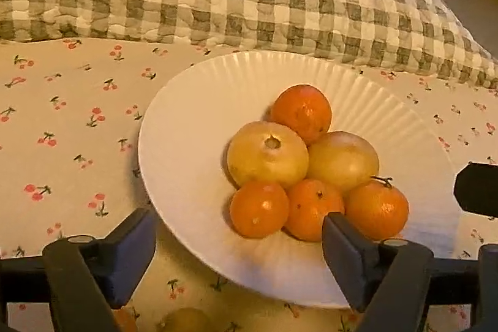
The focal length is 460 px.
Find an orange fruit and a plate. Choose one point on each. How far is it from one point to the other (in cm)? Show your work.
Orange fruit: at (301, 106), depth ~ 29.9 cm
Plate: at (192, 117), depth ~ 30.0 cm
Difference in the image plane ~ 7.2 cm
Depth difference = 30.0 - 29.9 = 0.1 cm
Distance = sqrt(difference in the image plane**2 + depth difference**2) = sqrt(7.2**2 + 0.1**2) = 7.2 cm
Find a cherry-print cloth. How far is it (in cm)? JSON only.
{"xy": [15, 150], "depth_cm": 28.6}
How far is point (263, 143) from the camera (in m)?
0.275
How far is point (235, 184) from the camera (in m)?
0.289
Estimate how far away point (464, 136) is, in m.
0.408
